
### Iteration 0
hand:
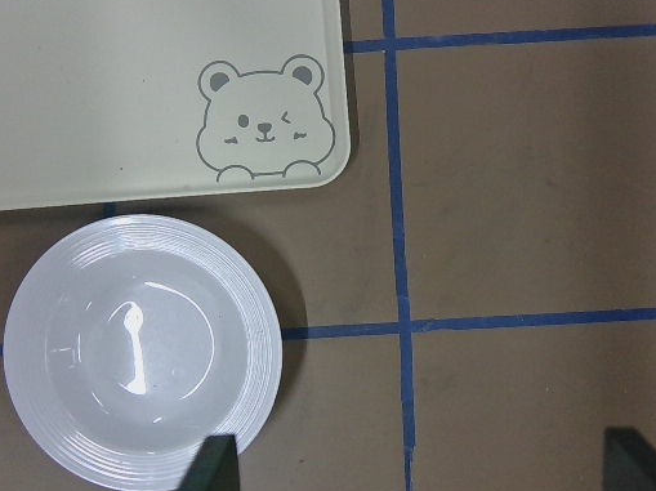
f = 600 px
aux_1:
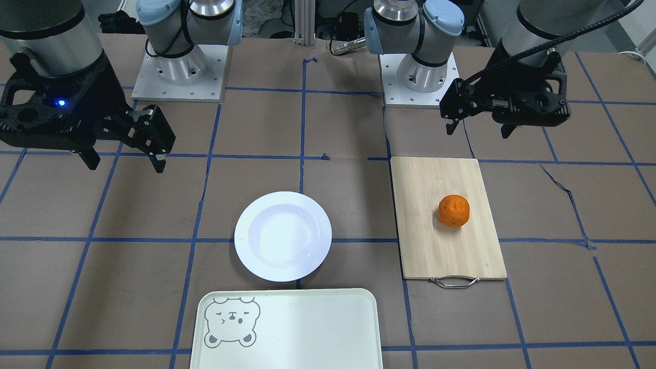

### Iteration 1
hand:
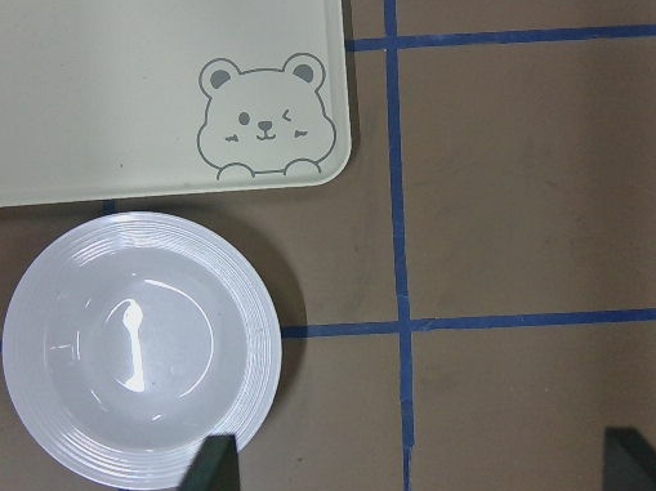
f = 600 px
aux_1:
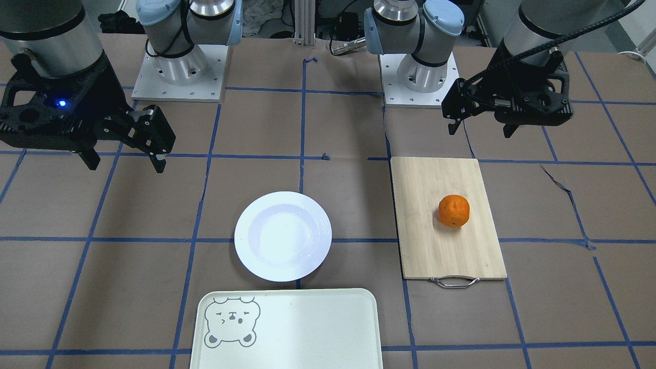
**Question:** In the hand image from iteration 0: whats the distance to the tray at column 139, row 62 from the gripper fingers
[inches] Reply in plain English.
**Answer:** Straight-line range from the fingertips to the tray at column 139, row 62: 17.4 in.

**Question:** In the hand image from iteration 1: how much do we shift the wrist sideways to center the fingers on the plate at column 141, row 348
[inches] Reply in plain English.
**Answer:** The horizontal offset in the image from the tool tip to the plate at column 141, row 348 is 8.2 in to the left.

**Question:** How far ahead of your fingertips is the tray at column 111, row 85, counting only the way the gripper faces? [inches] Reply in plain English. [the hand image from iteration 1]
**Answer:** The gripper's remaining advance to be level with the tray at column 111, row 85 is 13.9 in.

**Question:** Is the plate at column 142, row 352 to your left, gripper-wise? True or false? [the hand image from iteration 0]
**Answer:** true

